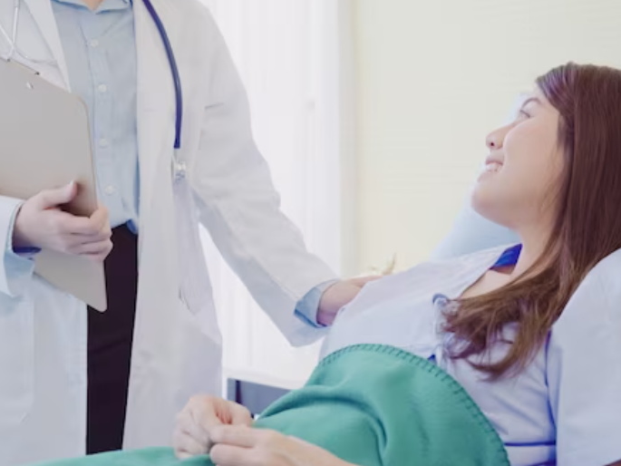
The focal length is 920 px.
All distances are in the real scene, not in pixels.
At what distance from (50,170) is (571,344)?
2.42 ft

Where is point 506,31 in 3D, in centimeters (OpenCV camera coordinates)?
(52, -53, 239)

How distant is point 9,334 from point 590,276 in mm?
834

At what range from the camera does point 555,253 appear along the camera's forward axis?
1.27 meters

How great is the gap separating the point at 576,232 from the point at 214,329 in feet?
2.14

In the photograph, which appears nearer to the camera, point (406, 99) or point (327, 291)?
point (327, 291)

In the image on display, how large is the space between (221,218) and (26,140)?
1.40ft

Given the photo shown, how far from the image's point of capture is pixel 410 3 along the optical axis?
8.66 feet

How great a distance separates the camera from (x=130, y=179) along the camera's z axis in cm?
148

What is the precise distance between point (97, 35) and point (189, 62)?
176 mm

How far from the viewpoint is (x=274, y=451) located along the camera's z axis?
0.98 m

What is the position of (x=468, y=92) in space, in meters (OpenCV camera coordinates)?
(0.43, -0.39, 2.50)

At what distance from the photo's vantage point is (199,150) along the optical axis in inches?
64.1

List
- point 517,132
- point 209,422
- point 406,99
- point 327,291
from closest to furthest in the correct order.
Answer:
1. point 209,422
2. point 517,132
3. point 327,291
4. point 406,99

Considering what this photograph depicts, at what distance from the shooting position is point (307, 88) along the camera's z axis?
111 inches

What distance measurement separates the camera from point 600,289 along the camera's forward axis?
1143 mm

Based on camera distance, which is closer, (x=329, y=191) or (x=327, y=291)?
(x=327, y=291)

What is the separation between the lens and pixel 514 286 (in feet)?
4.05

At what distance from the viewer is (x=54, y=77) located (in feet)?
4.70

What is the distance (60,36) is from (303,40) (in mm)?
1408

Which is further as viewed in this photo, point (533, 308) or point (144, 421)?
point (144, 421)

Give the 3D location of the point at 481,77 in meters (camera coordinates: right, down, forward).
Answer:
(0.46, -0.42, 2.47)

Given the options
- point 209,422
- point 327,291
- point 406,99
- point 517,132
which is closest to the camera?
point 209,422
